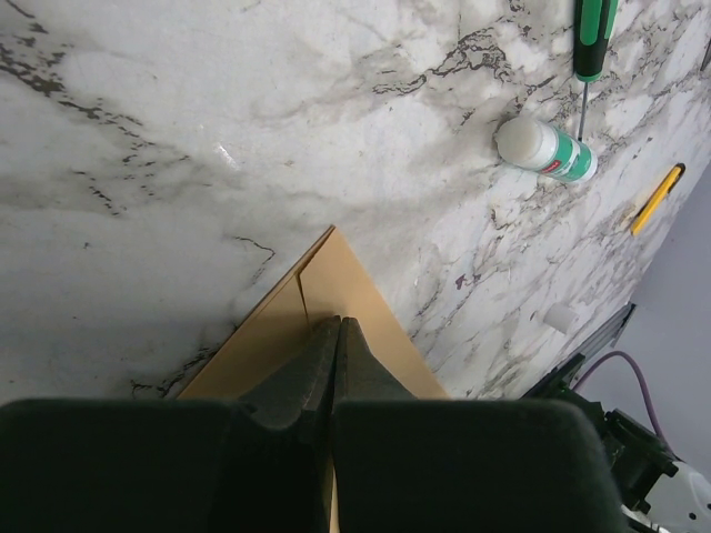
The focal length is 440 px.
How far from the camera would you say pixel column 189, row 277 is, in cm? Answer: 10.3 cm
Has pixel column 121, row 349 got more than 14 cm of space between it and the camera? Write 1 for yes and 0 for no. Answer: 0
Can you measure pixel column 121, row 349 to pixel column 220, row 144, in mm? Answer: 52 mm
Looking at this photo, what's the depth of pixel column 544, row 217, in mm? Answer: 249 mm
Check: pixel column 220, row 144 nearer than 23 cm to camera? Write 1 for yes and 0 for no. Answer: 1
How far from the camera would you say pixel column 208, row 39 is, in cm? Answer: 8.1 cm
